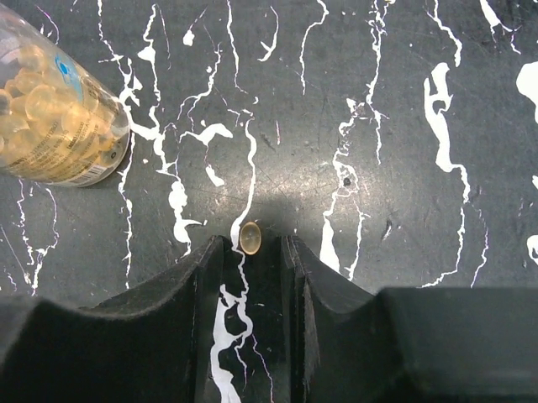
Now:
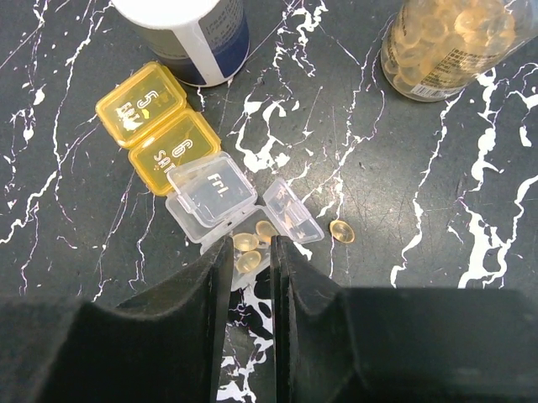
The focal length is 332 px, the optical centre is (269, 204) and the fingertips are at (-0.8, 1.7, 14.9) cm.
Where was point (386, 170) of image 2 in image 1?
[85, 273]
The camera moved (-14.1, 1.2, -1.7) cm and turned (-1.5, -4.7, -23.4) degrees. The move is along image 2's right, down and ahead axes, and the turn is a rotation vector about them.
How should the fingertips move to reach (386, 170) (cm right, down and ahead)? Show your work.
In image 1: (85, 273)
Lens distortion: small
Without the rotation = (85, 273) rotated by (1.5, 4.7, 23.4) degrees = (109, 192)
Shift in x = 109 − 386 = -277 px
Pixels from centre = 109 − 269 = -160 px
Depth = (focal length × move right − pixels from centre × move ahead) / shift = (332 × (-14.1) − (-160) × (-1.7)) / (-277) = (-4681.2 − 272) / (-277) = -4953.2 / (-277) = 17.9 cm
Right of the camera = (x − centre x) × depth / focal length = (386 − 269) × 17.9 / 332 = 6.3 cm
Down from the camera = (y − centre y) × depth / focal length = (170 − 204) × 17.9 / 332 = -1.8 cm
From the fingertips = (right, down, depth) − fingertips = (6.3, -1.8, 17.9) − (-0.8, 1.7, 14.9) = (7.1, -3.5, 3.0) cm
Is that point where the fingertips would close? no
